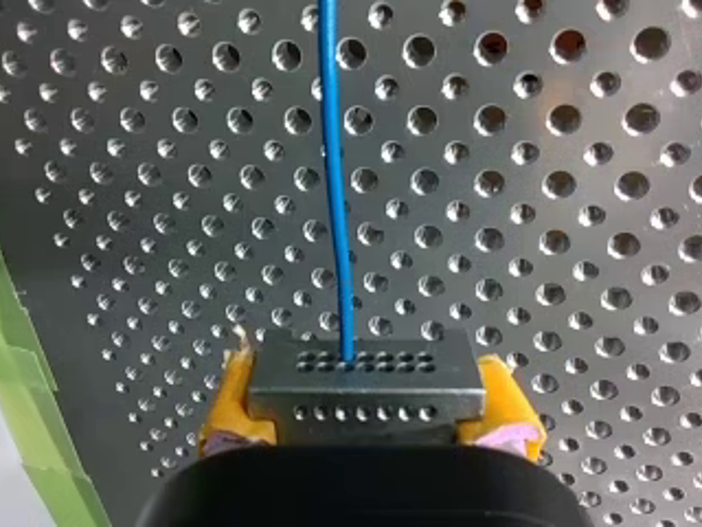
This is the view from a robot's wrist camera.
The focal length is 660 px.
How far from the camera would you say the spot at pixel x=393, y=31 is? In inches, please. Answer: Roughly 7.4 inches.
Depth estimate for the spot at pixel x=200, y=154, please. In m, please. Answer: Roughly 0.229 metres.
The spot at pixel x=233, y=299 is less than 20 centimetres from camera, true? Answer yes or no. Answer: no
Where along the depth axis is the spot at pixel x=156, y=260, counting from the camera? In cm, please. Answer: The camera is 26.1 centimetres from the spot at pixel x=156, y=260.
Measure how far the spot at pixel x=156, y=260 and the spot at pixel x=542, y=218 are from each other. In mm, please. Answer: The distance is about 147 millimetres.
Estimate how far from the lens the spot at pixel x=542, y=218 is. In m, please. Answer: It's 0.206 metres away.
